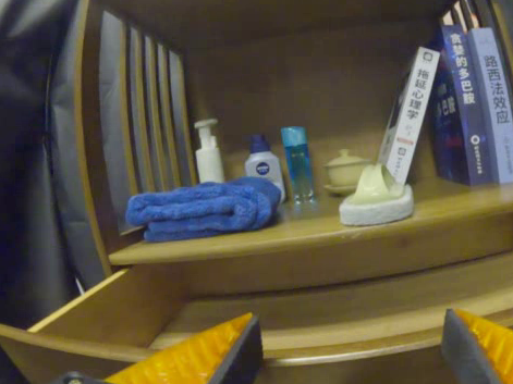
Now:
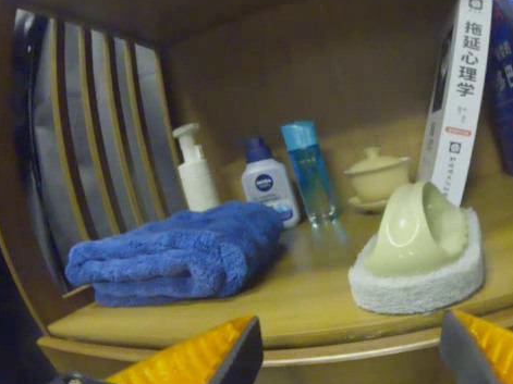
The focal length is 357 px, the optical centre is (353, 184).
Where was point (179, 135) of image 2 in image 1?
[199, 126]
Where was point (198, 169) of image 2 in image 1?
[212, 154]
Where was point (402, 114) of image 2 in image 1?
[367, 128]
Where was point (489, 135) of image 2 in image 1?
[428, 147]
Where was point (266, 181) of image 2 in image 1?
[264, 167]
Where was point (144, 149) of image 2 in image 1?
[171, 134]
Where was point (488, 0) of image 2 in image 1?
[436, 55]
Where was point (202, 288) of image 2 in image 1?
[241, 222]
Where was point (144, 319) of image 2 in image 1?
[196, 242]
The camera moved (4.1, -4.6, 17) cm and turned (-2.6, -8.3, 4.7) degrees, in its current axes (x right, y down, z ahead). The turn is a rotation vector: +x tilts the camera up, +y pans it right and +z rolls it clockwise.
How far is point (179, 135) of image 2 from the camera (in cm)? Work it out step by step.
In image 1: (199, 126)
Lens distortion: too large to triangulate
Depth ≈ 43.5 cm
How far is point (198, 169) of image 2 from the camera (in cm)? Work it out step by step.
In image 1: (212, 154)
Lens distortion: too large to triangulate
Depth ≈ 43.4 cm
